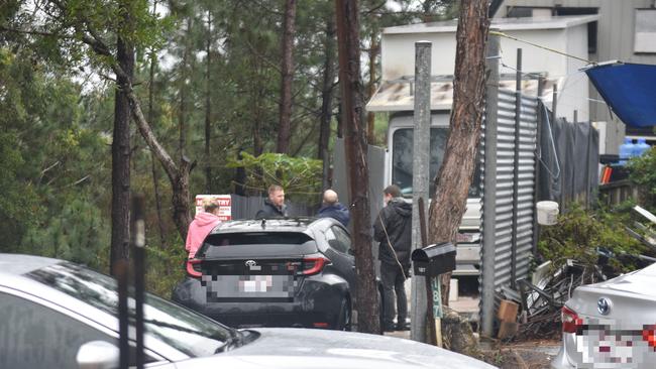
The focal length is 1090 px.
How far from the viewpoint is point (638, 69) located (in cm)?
1229

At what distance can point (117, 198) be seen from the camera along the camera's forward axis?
1492cm

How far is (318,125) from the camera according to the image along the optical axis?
36.3 metres

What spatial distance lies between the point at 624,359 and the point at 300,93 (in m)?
26.9

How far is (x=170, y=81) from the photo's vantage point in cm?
3153

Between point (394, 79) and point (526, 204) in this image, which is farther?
point (394, 79)

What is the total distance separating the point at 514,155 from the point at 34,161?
1744 cm

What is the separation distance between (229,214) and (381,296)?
435 centimetres

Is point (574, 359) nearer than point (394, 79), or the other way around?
point (574, 359)

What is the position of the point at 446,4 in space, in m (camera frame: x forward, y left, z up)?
(30.48, -3.30, 5.02)

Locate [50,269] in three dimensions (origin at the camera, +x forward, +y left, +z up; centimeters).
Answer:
(543, 138, -42)

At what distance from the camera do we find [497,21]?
18500mm

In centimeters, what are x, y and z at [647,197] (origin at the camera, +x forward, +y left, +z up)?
(1636, -478, -19)

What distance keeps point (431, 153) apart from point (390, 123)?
821mm

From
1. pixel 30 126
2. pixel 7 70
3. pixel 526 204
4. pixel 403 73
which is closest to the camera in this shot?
pixel 526 204

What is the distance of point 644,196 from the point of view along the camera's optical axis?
16.4 meters

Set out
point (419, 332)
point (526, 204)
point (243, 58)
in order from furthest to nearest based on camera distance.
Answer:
1. point (243, 58)
2. point (526, 204)
3. point (419, 332)

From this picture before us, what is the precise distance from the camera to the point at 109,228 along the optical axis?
31344 millimetres

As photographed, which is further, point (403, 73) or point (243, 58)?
point (243, 58)

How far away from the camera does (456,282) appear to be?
14.6 metres

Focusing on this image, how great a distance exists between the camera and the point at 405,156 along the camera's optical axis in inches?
660

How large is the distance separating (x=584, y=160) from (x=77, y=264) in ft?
50.0

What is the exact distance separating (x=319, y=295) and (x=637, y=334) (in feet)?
15.1
